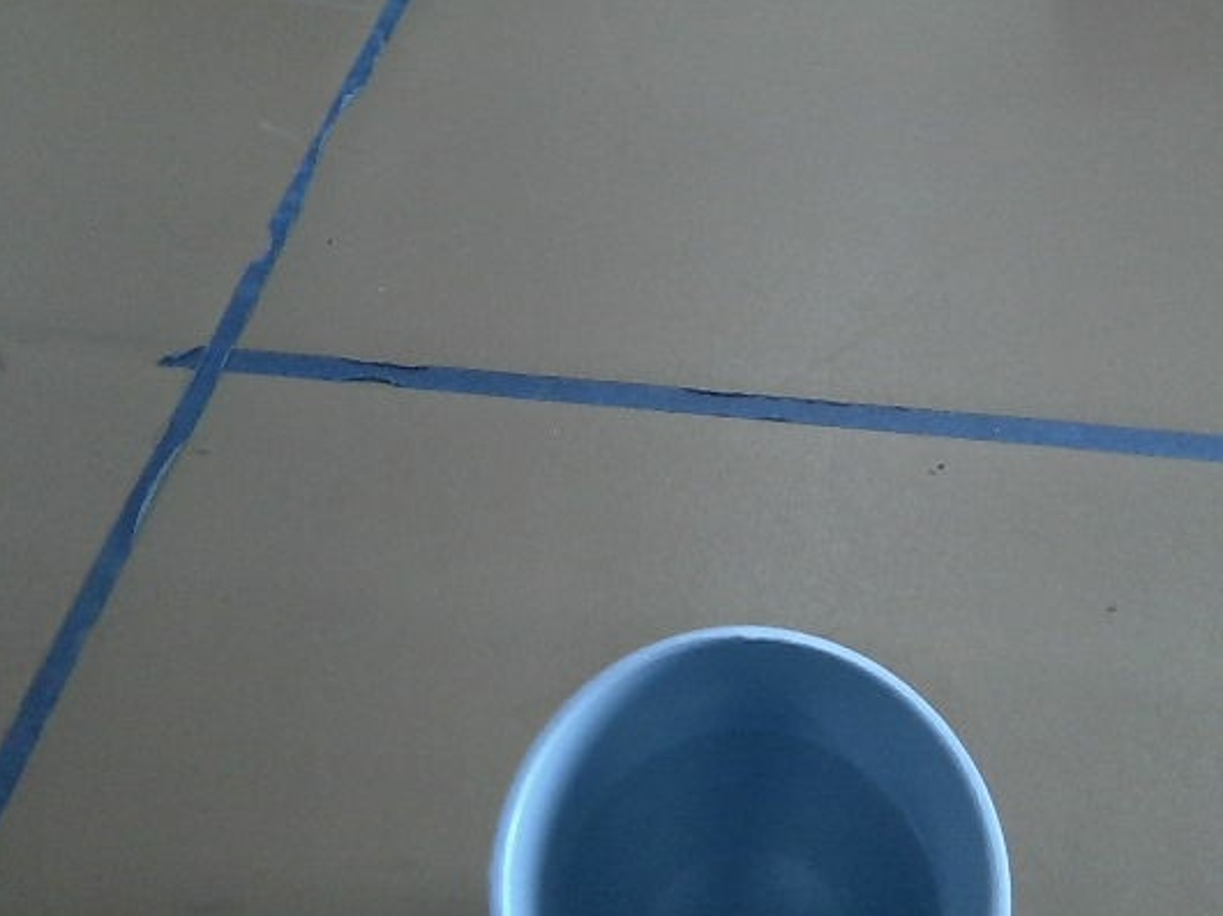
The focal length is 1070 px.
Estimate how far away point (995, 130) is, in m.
0.409
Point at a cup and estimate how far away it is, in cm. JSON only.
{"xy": [748, 873], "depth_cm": 24.0}
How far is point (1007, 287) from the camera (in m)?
0.365
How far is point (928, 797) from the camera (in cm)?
18.0
